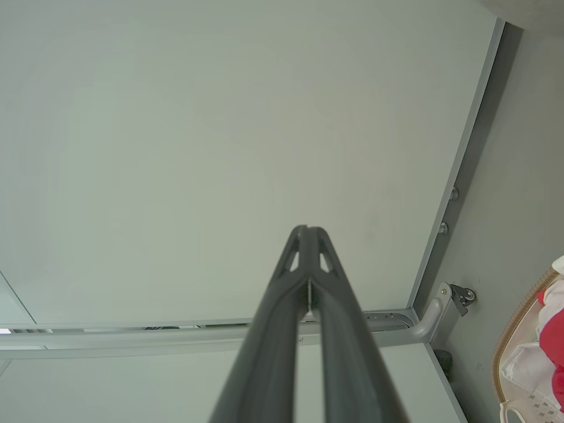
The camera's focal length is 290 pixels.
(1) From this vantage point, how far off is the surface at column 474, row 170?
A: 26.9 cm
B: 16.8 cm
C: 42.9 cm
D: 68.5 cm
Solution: D
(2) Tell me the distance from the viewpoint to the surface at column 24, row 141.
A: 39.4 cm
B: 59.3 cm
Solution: B
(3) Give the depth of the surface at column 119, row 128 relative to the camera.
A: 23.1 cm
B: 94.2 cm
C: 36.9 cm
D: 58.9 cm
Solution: D
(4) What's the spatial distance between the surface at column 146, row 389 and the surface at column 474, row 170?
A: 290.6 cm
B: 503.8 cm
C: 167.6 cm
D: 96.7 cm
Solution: D
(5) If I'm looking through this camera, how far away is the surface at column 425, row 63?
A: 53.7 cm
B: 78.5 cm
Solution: A
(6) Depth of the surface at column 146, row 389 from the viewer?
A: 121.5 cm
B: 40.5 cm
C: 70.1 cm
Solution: C
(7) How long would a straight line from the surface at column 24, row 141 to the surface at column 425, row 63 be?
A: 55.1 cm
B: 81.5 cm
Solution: B
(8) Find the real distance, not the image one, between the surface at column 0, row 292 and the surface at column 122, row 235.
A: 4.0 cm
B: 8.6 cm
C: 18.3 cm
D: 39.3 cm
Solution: D
